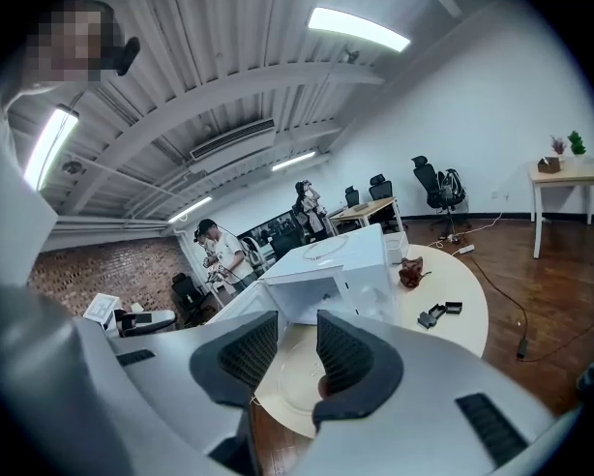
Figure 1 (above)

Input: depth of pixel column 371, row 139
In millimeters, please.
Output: 2557
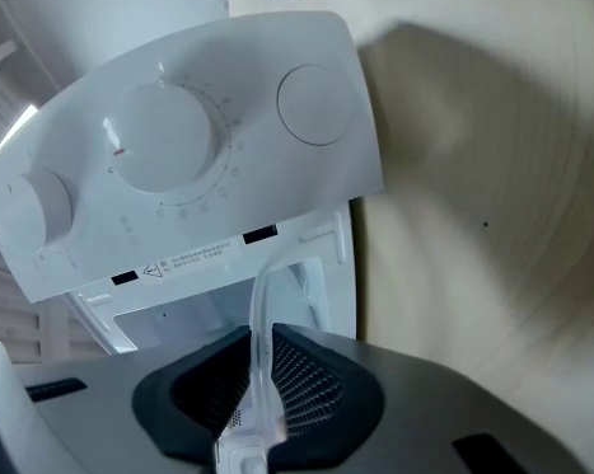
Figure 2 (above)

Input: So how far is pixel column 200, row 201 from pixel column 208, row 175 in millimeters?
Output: 12
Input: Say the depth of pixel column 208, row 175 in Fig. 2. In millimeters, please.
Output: 72
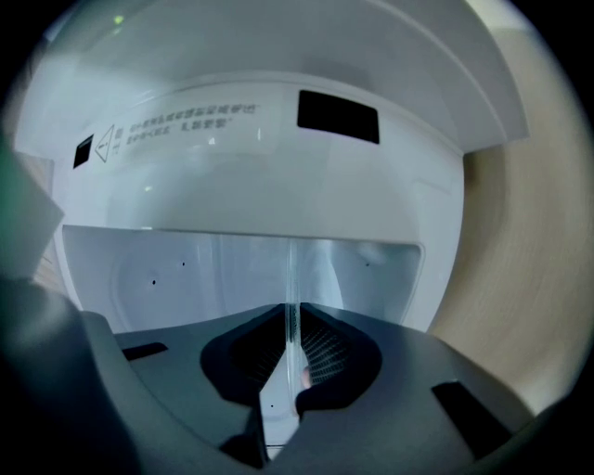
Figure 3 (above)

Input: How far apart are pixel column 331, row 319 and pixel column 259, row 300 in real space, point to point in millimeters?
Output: 226
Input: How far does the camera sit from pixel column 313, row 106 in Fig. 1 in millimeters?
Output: 2298
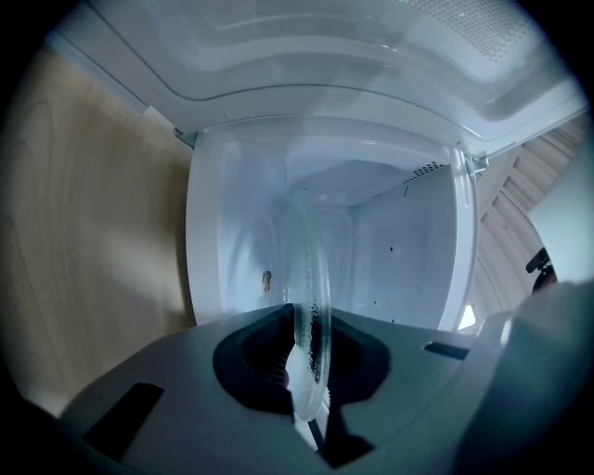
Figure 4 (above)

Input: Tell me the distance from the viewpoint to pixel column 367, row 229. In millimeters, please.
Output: 267
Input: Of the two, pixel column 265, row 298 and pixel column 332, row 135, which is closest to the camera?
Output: pixel column 332, row 135
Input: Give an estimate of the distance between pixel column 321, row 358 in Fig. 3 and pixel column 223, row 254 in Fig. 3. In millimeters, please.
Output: 233
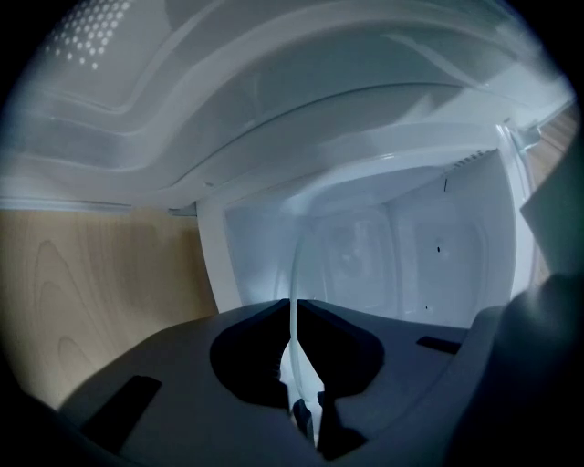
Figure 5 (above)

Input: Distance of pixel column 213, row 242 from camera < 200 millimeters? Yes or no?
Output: yes
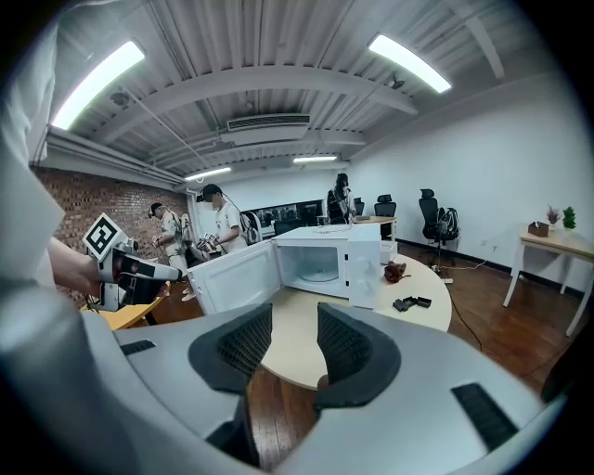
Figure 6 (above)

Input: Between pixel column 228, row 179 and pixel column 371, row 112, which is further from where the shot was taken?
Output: pixel column 228, row 179
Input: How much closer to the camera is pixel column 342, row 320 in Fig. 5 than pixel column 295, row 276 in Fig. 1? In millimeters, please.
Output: 383
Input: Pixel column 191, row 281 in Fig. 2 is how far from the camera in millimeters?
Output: 117
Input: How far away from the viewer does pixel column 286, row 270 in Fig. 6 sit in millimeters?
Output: 669
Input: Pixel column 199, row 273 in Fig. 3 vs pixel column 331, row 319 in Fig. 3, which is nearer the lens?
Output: pixel column 331, row 319 in Fig. 3
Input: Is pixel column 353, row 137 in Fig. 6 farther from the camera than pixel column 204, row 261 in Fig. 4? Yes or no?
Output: yes
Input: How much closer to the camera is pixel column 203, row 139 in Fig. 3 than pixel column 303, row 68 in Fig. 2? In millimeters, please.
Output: 38
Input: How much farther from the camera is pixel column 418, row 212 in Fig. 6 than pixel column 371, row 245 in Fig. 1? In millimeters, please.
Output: 1921
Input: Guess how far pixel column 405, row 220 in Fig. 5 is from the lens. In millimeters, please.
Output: 205
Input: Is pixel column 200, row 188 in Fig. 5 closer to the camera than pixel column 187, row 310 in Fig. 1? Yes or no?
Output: yes
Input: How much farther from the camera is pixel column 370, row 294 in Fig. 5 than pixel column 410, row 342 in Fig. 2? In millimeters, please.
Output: 131
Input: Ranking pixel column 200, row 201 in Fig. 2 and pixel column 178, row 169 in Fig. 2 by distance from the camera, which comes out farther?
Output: pixel column 200, row 201 in Fig. 2
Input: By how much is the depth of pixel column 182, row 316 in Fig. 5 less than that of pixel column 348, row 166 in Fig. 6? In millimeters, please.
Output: 4052
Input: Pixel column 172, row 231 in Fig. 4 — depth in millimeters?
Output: 86
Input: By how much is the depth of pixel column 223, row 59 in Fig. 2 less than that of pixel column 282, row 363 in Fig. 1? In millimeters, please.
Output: 349
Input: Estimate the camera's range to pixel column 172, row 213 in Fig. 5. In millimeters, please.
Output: 81
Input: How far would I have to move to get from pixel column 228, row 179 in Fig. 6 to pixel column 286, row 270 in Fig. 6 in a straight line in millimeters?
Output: 4141
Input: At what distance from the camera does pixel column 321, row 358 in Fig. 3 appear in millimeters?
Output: 78
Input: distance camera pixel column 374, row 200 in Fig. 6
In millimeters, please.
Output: 3459
